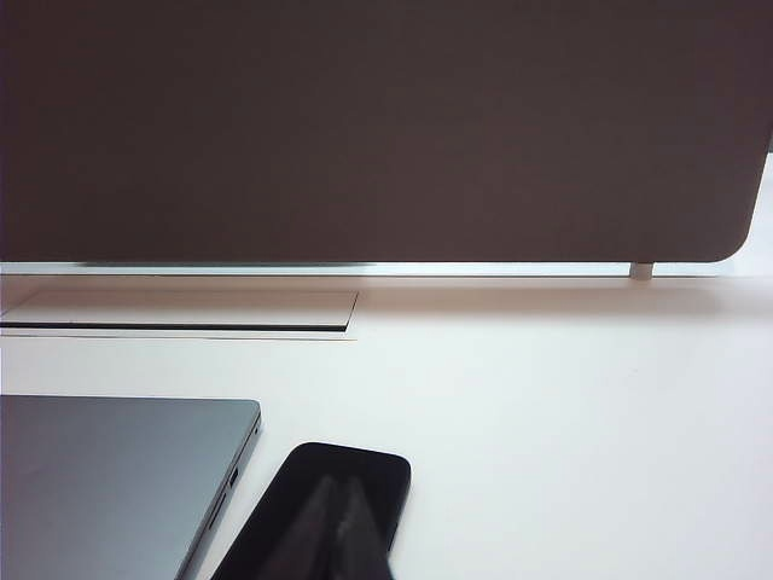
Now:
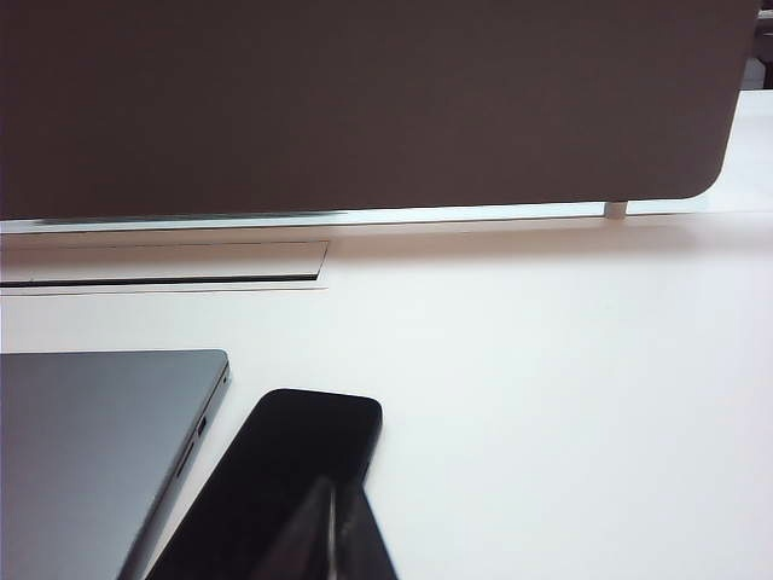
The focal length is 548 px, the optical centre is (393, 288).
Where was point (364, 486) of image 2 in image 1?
[392, 548]
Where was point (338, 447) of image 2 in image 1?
[367, 506]
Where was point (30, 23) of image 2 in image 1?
[88, 81]
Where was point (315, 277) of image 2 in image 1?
[344, 328]
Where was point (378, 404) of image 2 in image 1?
[407, 462]
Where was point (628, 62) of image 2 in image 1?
[655, 131]
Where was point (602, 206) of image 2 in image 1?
[628, 266]
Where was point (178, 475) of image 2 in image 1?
[210, 527]
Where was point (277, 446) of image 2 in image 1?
[307, 502]
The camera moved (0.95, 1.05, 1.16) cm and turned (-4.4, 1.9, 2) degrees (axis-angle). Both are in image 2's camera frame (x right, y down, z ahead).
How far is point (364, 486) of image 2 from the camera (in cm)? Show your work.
In image 1: (392, 548)
Lens distortion: small
Without the rotation = (392, 548) rotated by (4.4, -1.9, -2) degrees = (382, 498)
Disparity in x = 382 - 364 = 18 px
Pixels from centre = 382 - 393 = -11 px
Depth = (focal length * move right - pixels from centre * move ahead) / disparity = (548 * 0.95 - (-11) * 1.16) / 18 = (520.6 - (-12.76)) / 18 = 533.36 / 18 = 29.6 cm
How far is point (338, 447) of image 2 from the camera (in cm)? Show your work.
In image 1: (367, 506)
Lens distortion: small
Without the rotation = (367, 506) rotated by (4.4, -1.9, -2) degrees = (356, 460)
Disparity in x = 356 - 338 = 18 px
Pixels from centre = 356 - 393 = -37 px
Depth = (focal length * move right - pixels from centre * move ahead) / disparity = (548 * 0.95 - (-37) * 1.16) / 18 = (520.6 - (-42.92)) / 18 = 563.52 / 18 = 31.3 cm
